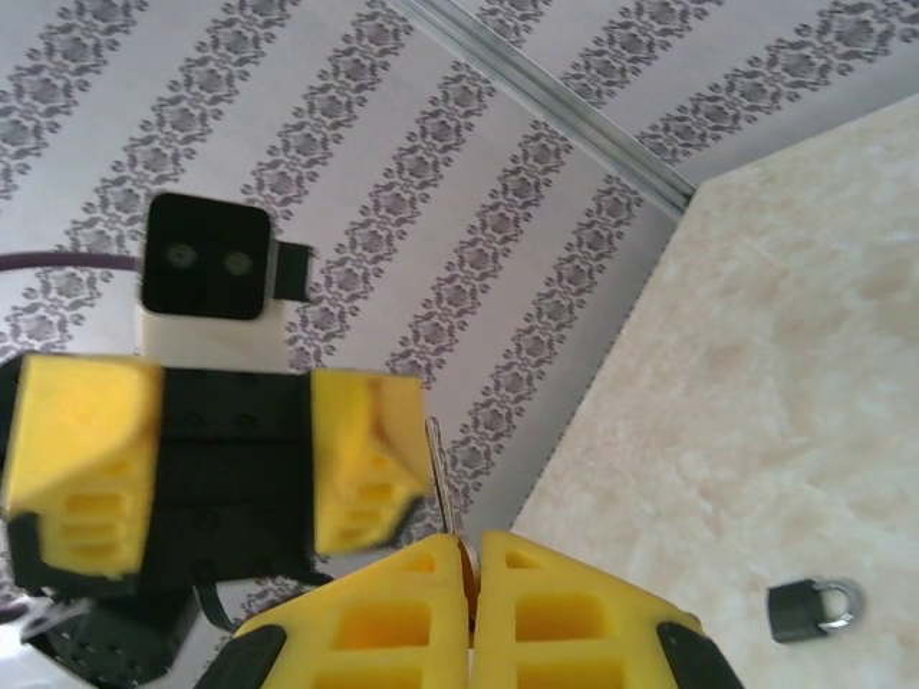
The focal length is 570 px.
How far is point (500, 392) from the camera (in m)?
0.793
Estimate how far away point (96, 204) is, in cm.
66.7
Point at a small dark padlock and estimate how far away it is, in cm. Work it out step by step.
Location: (812, 606)
Edges: (769, 618), (862, 597)
Apparent span = √((862 − 769)² + (618 − 597)²) = 95 px
Actual span ≈ 5.1 cm
Distance = focal length × actual span / apparent span = 570 × 5.1 / 95 = 30.6 cm
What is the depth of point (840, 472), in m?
0.360
